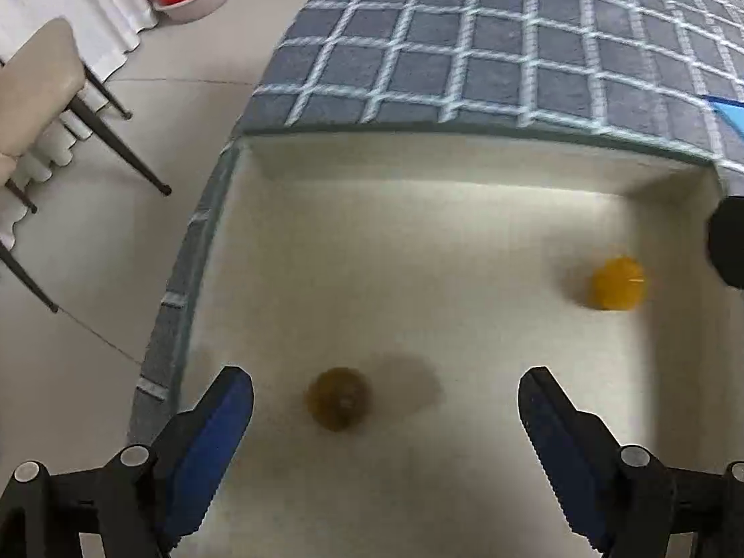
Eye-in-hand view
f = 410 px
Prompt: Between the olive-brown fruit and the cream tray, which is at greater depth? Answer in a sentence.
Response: Ranking the olive-brown fruit and the cream tray by depth, the farther comes out as the cream tray.

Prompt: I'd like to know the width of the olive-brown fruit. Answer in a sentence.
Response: The real width of the olive-brown fruit is roughly 0.022 meters.

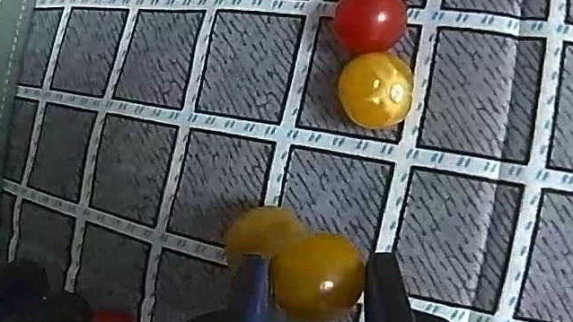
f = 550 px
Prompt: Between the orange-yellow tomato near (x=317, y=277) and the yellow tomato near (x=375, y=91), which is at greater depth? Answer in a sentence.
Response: Ranking the orange-yellow tomato near (x=317, y=277) and the yellow tomato near (x=375, y=91) by depth, the farther comes out as the yellow tomato.

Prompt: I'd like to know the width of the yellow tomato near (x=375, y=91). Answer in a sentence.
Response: The real width of the yellow tomato near (x=375, y=91) is roughly 0.021 meters.

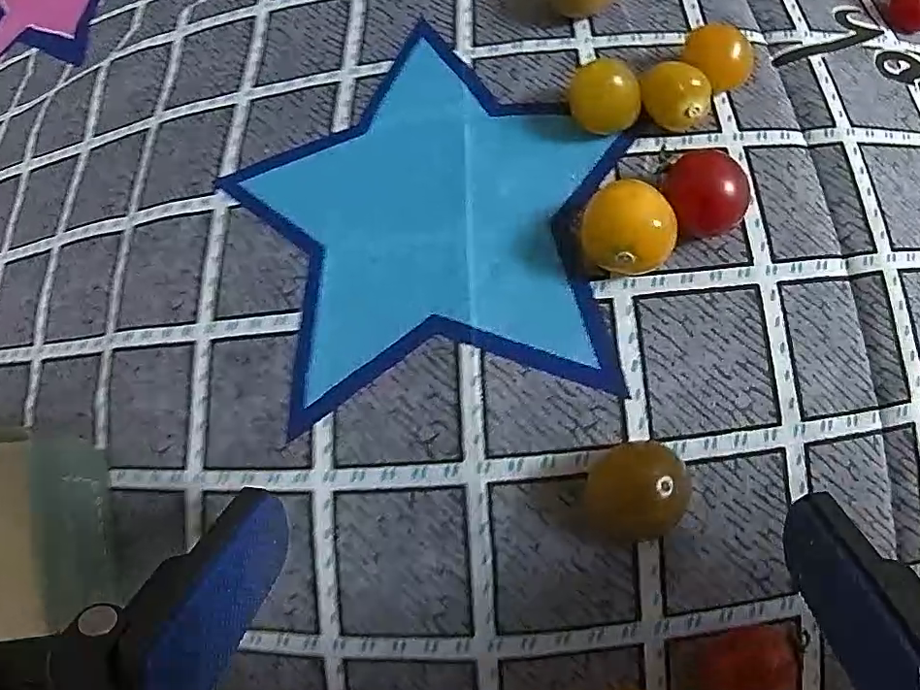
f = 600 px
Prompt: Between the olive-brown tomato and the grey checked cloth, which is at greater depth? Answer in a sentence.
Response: Ranking the olive-brown tomato and the grey checked cloth by depth, the farther comes out as the grey checked cloth.

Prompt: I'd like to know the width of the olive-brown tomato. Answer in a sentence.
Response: The real width of the olive-brown tomato is roughly 0.025 meters.

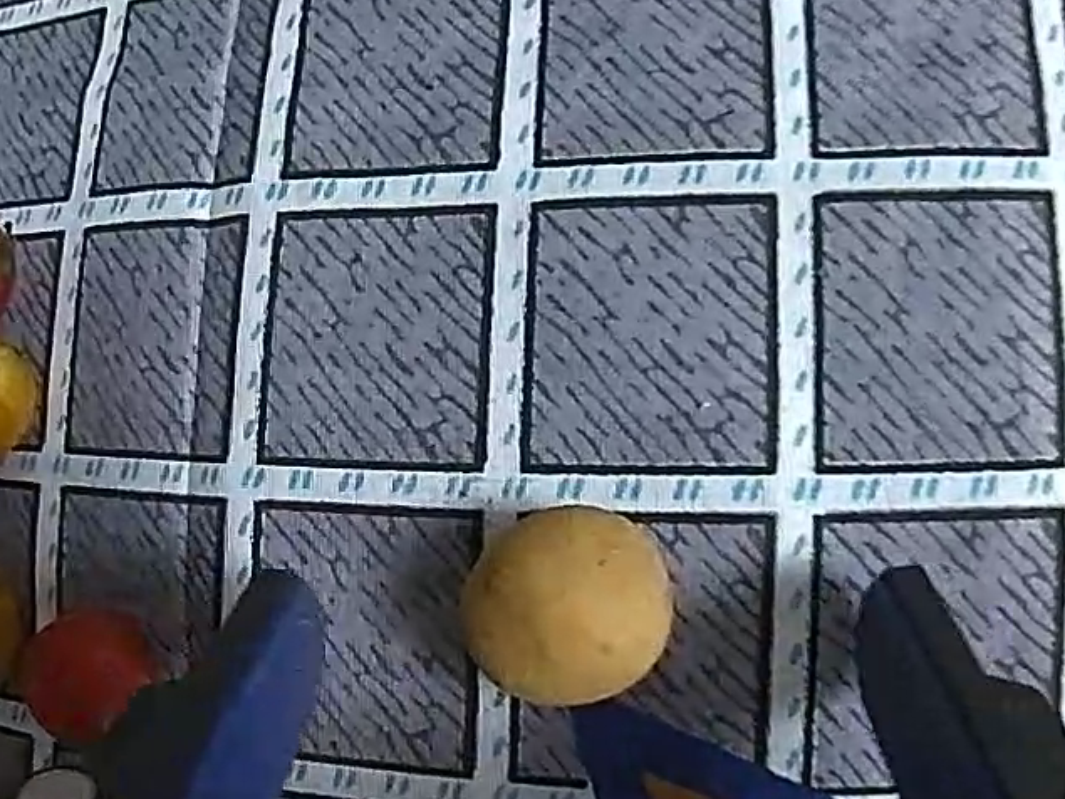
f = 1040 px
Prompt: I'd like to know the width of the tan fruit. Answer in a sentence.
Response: The real width of the tan fruit is roughly 0.026 meters.

